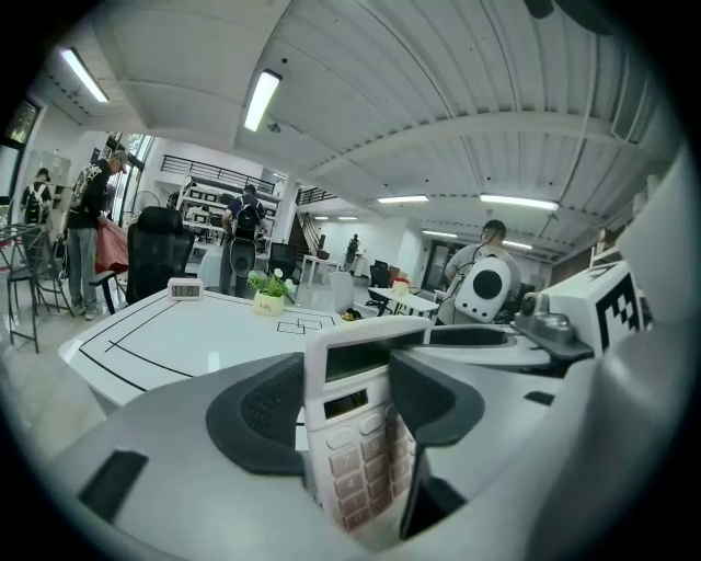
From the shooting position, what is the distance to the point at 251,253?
1.78 m

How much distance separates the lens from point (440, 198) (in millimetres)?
3416

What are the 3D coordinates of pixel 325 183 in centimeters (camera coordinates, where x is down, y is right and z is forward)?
(-246.1, -61.2, 401.6)

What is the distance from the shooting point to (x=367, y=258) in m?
5.12

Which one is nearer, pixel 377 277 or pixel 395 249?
pixel 377 277

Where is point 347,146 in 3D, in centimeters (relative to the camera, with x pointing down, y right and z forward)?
(-227.4, -2.1, 244.7)

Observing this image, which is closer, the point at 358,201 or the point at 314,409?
the point at 314,409

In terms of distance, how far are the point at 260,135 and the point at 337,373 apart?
380.2cm

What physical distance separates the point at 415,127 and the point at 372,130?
637 millimetres

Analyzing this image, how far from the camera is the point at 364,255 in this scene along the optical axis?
5.14 metres

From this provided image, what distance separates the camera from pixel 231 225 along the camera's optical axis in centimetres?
165.8

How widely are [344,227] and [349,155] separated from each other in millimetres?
2649

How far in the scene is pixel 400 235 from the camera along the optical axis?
4.88 metres

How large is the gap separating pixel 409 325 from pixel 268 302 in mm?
608

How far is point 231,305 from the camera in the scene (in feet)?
1.90

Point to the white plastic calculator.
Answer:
[355,437]

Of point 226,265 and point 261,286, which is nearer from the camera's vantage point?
point 261,286

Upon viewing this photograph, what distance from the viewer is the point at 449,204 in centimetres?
352.8
